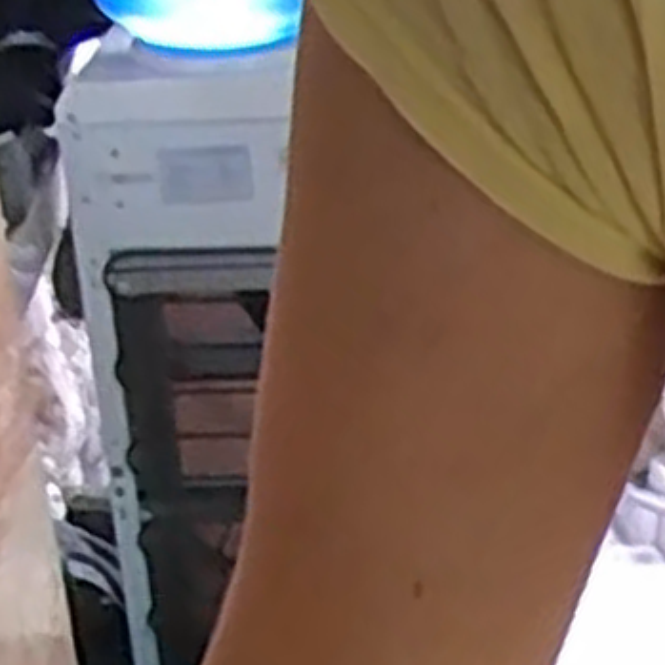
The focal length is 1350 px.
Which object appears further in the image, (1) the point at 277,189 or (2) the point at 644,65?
(1) the point at 277,189

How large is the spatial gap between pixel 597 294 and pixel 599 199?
0.077 ft

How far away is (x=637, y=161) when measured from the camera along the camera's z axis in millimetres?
236

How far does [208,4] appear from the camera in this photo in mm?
1208

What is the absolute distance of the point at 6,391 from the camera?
0.925 metres

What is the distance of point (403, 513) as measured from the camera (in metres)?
0.274

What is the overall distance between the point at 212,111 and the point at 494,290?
1118mm

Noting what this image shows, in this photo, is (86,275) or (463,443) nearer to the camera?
(463,443)

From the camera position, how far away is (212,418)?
159.4 centimetres

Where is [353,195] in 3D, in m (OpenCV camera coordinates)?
(0.004, -0.027, 0.262)

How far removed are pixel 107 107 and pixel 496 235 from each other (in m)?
1.130

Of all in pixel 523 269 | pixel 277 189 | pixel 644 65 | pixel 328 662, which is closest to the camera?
pixel 644 65

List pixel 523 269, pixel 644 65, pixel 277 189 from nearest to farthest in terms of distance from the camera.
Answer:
1. pixel 644 65
2. pixel 523 269
3. pixel 277 189

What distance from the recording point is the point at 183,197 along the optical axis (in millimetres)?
1326

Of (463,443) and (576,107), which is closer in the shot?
(576,107)

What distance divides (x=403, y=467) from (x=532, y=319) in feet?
0.132

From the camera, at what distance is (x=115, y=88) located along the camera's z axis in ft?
4.427

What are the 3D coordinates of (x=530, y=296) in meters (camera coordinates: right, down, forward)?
(0.038, -0.007, 0.256)

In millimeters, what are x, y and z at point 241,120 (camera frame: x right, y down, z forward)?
(-90, -208, 1321)

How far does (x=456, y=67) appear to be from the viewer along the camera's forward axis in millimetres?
236

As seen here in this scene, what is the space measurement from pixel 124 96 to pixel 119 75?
1.16 inches

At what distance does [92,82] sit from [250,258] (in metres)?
0.237

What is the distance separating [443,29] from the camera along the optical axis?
0.235 meters
